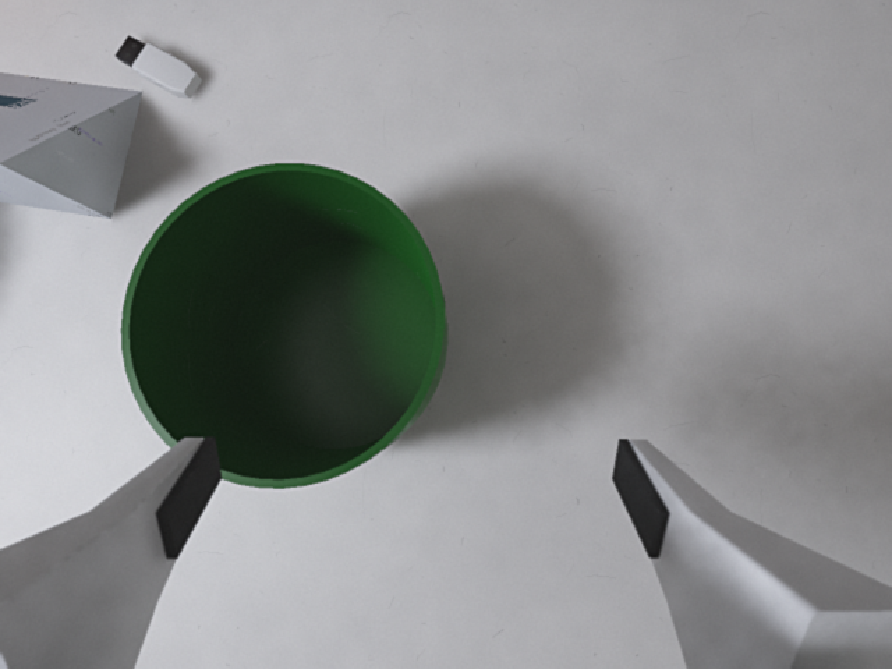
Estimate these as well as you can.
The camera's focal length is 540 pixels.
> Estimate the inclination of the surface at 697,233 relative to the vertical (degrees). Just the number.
90
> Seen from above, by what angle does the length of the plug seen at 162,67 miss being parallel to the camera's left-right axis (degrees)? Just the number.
31
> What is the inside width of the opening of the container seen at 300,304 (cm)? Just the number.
10
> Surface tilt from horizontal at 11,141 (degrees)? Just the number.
43
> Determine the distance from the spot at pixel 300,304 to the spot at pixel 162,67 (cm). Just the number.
13
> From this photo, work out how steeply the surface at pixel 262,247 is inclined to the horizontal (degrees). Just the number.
86
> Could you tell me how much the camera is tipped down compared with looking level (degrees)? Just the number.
83
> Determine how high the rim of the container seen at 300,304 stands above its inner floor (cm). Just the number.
7
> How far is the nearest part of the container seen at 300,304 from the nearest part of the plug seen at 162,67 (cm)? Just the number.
9
